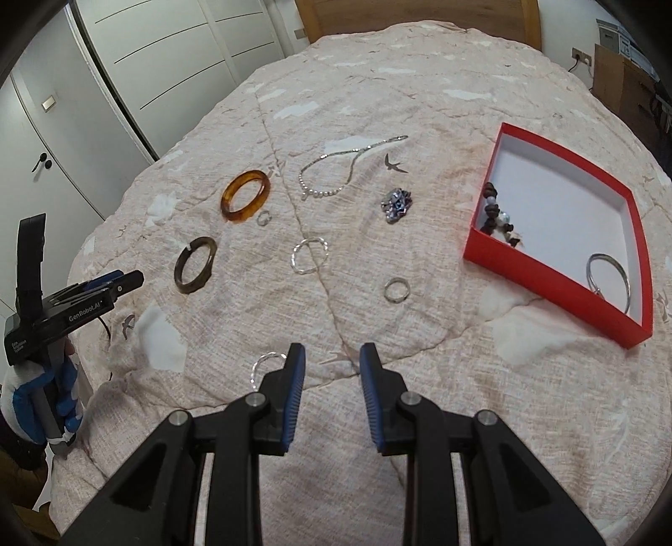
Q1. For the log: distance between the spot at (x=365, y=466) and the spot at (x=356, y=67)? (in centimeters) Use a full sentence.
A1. The estimated distance from the spot at (x=356, y=67) to the spot at (x=365, y=466) is 92.6 centimeters.

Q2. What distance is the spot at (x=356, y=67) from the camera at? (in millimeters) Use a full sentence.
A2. The z-distance from the camera to the spot at (x=356, y=67) is 601 millimeters.

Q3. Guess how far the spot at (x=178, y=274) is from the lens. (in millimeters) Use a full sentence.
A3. The spot at (x=178, y=274) sits 285 millimeters from the camera.

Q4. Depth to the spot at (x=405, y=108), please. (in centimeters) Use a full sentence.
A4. The depth of the spot at (x=405, y=108) is 35.7 centimeters.

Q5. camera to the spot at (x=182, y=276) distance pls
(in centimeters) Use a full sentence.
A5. The distance between the lens and the spot at (x=182, y=276) is 28.3 centimeters.

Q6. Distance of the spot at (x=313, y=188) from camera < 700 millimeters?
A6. yes

